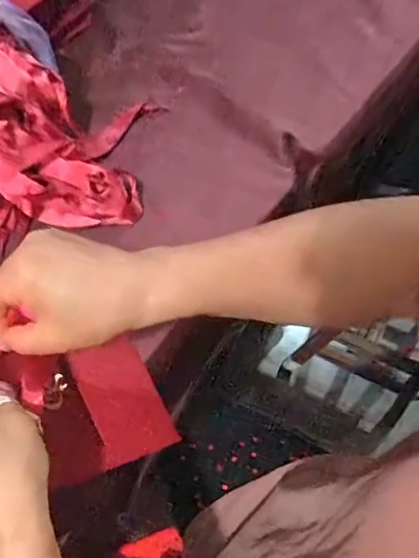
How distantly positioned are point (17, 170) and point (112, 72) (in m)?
0.207

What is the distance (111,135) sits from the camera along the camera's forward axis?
559 millimetres

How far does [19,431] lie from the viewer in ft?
0.882

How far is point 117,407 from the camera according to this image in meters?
0.381

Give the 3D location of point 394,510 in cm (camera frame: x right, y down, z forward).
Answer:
(9.7, 12.5, 27.0)

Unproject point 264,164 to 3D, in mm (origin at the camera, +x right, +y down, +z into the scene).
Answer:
(45, -104, 579)

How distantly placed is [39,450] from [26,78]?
376 millimetres

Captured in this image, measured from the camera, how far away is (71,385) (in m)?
0.371

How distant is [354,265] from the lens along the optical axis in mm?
358

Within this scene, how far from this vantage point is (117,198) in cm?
50.6

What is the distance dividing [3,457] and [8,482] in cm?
1.5

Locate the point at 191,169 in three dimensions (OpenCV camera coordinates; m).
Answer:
(-0.027, -0.102, 0.566)

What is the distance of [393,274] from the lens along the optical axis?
0.367 meters

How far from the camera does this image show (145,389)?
0.407 metres

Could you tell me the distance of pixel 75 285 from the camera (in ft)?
0.993

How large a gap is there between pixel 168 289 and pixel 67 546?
43.5 cm
